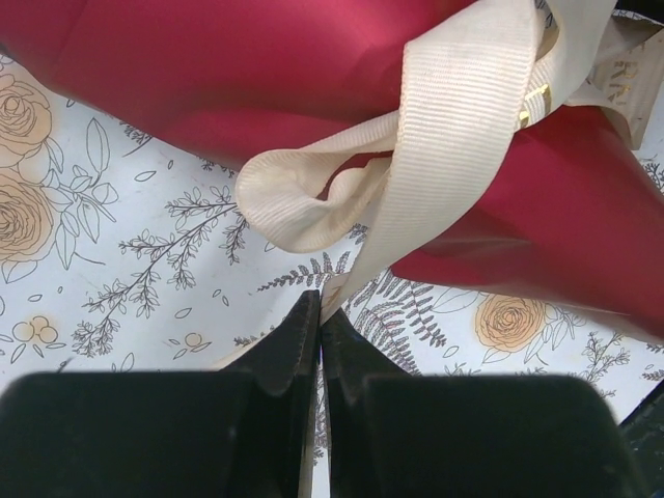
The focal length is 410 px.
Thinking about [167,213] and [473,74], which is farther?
[167,213]

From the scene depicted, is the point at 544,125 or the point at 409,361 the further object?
the point at 409,361

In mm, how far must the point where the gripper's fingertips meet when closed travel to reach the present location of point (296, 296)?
42

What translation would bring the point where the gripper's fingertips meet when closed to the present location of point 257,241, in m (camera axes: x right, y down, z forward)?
(-0.028, -0.023, 0.030)

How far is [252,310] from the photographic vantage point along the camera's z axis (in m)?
0.188

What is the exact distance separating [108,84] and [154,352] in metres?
0.125

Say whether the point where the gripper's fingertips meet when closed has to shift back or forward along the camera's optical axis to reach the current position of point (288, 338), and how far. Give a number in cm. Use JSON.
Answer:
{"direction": "back", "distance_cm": 5.1}

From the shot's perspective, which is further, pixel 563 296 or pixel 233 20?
pixel 563 296

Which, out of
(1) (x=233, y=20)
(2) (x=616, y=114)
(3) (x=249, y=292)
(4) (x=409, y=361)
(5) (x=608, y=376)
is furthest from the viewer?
(5) (x=608, y=376)

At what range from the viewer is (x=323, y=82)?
0.311 feet

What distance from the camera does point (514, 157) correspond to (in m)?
0.110

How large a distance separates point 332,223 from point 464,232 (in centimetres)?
5.9

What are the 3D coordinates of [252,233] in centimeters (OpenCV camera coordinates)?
(-3.1, -0.8, 17.8)

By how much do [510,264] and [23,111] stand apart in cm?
18.9

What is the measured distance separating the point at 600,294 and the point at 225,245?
0.149m

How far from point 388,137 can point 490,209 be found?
44 mm

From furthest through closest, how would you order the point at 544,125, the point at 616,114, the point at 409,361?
the point at 409,361
the point at 616,114
the point at 544,125

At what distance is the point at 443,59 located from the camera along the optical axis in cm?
9.0

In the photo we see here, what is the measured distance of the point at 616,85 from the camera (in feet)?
0.561

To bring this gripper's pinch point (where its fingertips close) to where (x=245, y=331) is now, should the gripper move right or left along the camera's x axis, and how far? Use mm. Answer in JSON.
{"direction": "left", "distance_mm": 35}

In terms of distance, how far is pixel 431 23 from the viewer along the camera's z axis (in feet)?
0.309

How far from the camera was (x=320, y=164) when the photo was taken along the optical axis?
9.5 cm

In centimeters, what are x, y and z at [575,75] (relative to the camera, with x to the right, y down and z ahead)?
(6.5, -4.6, 10.5)

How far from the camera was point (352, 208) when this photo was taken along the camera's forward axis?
0.097 metres

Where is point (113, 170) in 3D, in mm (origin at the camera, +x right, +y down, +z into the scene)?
(-85, -33, 163)

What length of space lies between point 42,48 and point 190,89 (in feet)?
0.113

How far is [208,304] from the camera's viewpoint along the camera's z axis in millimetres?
184
